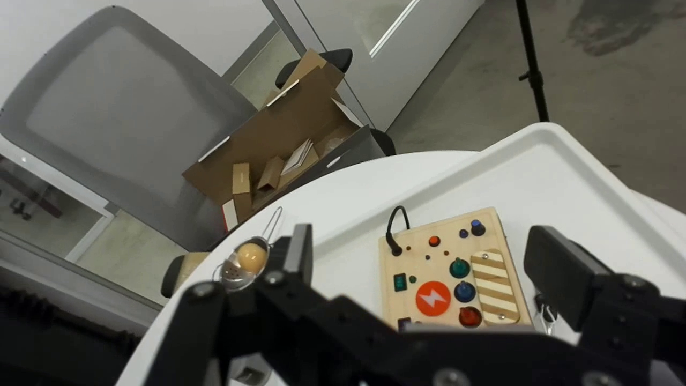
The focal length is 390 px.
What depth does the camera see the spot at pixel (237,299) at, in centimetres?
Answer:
11.2
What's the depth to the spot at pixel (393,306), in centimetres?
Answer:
46.4
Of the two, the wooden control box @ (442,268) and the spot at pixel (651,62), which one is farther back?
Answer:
spot at pixel (651,62)
